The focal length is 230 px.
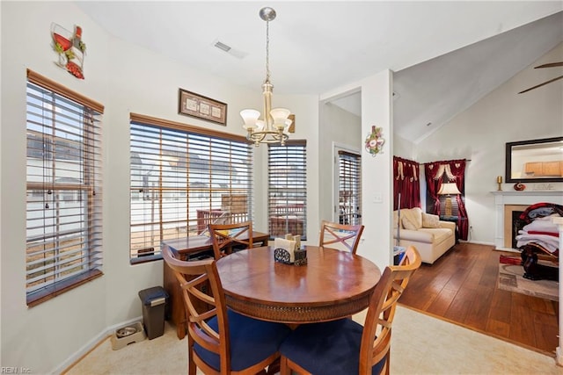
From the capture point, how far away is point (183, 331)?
80.4 inches

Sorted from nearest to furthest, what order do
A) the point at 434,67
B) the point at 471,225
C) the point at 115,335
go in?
1. the point at 115,335
2. the point at 434,67
3. the point at 471,225

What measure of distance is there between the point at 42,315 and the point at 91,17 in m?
2.28

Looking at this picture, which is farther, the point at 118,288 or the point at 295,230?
the point at 295,230

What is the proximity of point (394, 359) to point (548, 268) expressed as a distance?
3410mm

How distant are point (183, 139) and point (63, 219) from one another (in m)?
1.29

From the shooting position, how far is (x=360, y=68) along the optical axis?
9.04ft

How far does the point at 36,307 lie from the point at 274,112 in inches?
80.7

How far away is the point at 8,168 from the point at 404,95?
15.4 feet

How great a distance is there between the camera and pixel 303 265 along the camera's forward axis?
157cm

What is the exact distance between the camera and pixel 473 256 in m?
4.59

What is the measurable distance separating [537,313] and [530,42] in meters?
4.46

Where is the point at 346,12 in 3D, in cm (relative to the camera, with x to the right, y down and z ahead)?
(53, -142, 187)

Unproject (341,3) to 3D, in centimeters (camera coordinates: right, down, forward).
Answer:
(47, -142, 179)

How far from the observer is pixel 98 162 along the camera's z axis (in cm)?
202

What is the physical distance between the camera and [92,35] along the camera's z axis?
1.92 meters

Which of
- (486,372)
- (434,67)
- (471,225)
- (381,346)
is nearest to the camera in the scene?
(381,346)

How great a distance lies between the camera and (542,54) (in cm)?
452

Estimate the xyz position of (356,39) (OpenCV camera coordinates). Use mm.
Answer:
(721, -1425, 2209)

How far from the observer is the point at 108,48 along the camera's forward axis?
2.06 metres

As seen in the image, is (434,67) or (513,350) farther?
(434,67)

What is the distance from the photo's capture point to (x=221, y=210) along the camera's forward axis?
2977 mm
